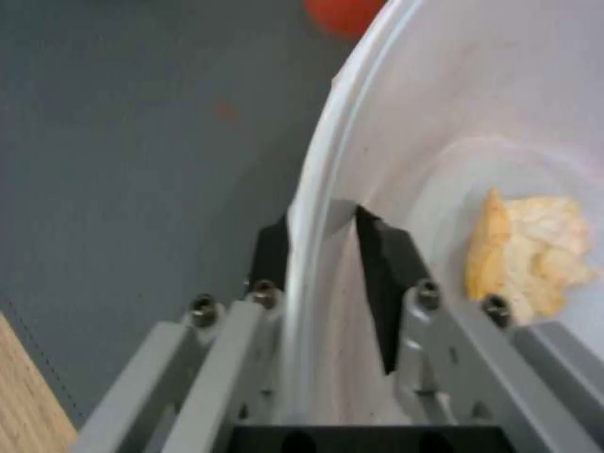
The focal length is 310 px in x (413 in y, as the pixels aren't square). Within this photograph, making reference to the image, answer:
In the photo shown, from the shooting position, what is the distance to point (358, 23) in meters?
0.204

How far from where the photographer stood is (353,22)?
0.203 meters

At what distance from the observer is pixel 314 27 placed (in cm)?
20.9

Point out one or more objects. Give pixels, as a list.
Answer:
- yellowish scrap [535,251]
